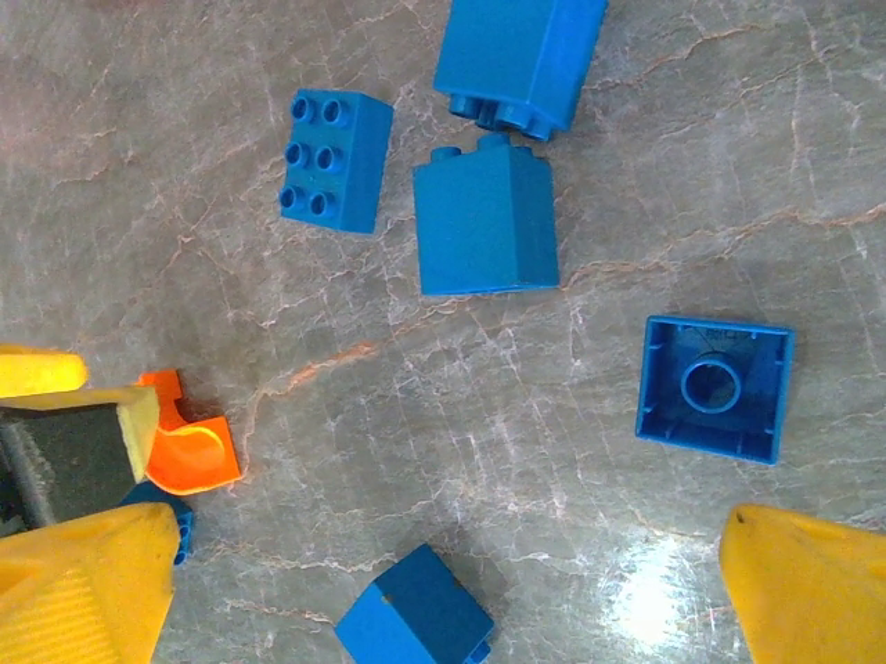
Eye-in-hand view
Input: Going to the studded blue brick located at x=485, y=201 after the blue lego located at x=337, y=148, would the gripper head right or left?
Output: Right
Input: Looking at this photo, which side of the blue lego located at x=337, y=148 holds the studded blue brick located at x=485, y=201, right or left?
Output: Right
